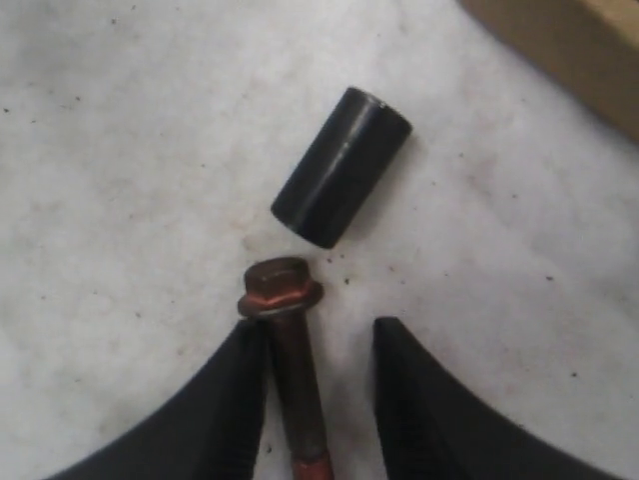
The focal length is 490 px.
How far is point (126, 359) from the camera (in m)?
0.129
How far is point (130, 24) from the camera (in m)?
0.123
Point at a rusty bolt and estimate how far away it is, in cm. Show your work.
Position in the image: (282, 298)
Endpoints: (243, 295), (313, 278)
Size in pixels = sqrt((313 - 243)^2 + (295 - 278)^2) = 72 px
Real size ≈ 1.7 cm
Depth = focal length * real size / size in pixels = 490 * 1.7 / 72 = 11.6 cm
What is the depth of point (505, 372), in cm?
12.2
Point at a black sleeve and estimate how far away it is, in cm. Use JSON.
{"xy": [341, 166], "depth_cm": 10.5}
